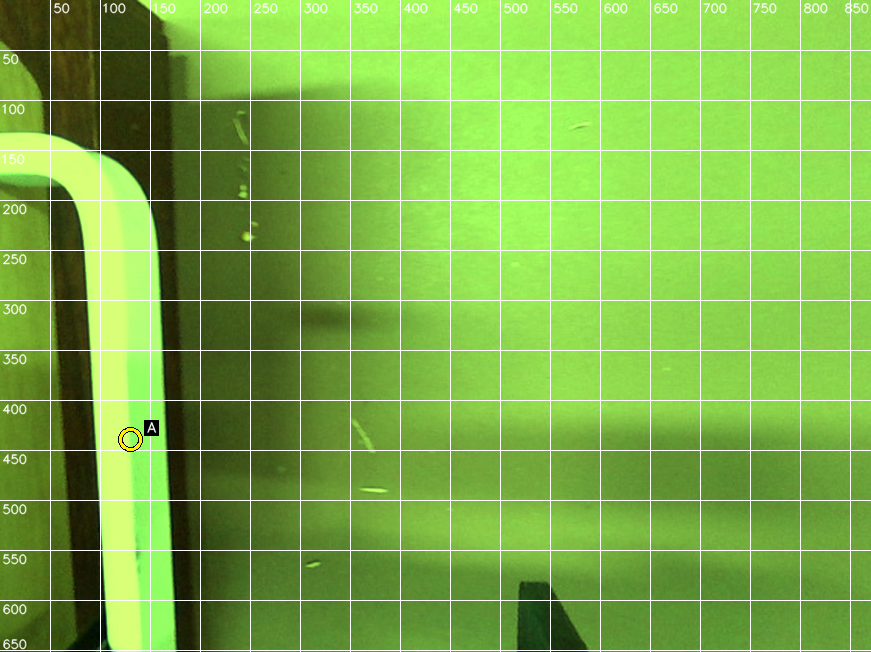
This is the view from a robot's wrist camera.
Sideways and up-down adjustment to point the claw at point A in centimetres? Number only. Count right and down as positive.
[-3.7, -5.3]
